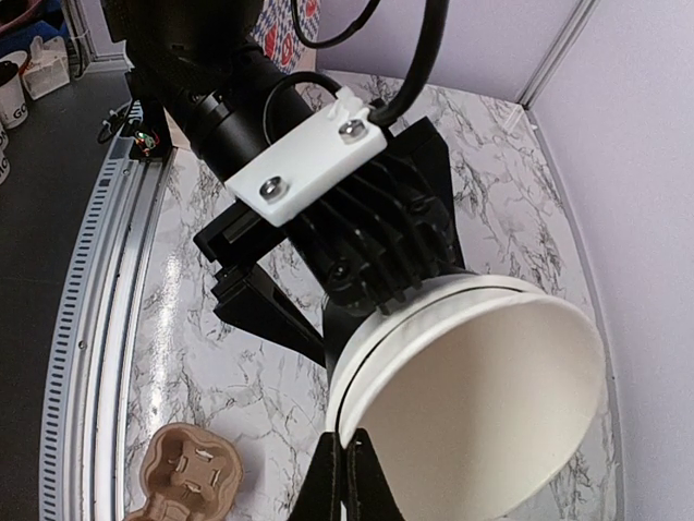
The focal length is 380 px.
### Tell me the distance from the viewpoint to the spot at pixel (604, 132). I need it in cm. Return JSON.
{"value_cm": 56.9}

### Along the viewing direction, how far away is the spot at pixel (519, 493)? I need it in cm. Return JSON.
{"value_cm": 10.9}

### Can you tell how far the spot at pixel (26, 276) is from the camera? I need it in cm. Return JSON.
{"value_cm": 40.8}

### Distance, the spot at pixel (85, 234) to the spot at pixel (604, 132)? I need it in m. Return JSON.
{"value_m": 0.899}

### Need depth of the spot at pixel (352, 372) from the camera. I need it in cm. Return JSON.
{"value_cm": 9.4}

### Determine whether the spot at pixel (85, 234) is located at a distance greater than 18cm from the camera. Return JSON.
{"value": true}

